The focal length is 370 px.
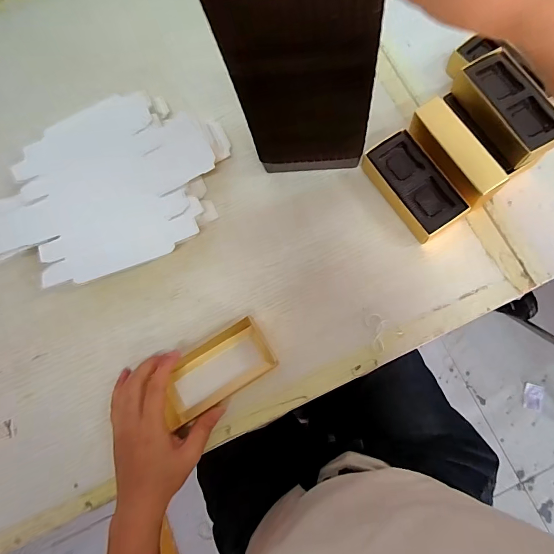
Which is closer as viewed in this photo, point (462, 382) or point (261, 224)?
point (261, 224)

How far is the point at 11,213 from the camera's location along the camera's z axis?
0.415 meters

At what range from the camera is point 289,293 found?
397 mm

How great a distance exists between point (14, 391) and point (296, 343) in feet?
0.967

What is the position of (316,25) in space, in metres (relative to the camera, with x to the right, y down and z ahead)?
(0.030, -0.184, 0.267)

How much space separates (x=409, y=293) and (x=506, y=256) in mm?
112

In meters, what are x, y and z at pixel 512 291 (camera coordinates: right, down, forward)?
(0.249, 0.015, 0.367)

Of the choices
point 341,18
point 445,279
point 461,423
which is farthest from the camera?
point 461,423

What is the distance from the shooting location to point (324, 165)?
1.340 ft

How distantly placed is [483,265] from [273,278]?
22.6cm

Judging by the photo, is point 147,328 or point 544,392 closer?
point 147,328

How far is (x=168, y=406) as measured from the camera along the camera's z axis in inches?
15.15

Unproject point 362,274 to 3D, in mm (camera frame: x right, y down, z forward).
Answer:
(93, -3, 390)

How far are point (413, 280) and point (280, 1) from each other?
0.273m

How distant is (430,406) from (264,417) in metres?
0.310

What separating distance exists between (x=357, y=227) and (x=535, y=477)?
39.29 inches

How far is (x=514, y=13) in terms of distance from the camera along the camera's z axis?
0.486 ft

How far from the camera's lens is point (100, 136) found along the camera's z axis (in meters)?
0.449

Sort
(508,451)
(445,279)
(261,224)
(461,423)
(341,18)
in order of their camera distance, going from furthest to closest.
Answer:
(508,451)
(461,423)
(261,224)
(445,279)
(341,18)

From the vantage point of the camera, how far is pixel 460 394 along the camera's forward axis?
1012 mm

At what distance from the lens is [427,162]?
38.0 cm

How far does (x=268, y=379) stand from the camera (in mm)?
381

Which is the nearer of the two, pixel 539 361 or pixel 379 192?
pixel 379 192
